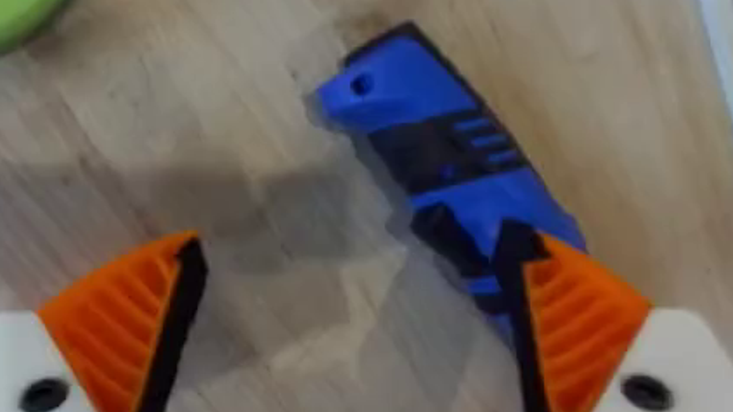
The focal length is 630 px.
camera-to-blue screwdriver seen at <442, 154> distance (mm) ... 210
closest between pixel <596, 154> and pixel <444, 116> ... pixel <444, 116>
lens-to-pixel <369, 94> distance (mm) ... 202
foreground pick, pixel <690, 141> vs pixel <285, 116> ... pixel <285, 116>
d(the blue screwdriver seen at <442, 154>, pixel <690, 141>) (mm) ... 202
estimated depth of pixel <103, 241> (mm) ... 199
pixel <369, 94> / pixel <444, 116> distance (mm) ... 26
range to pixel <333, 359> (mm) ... 240
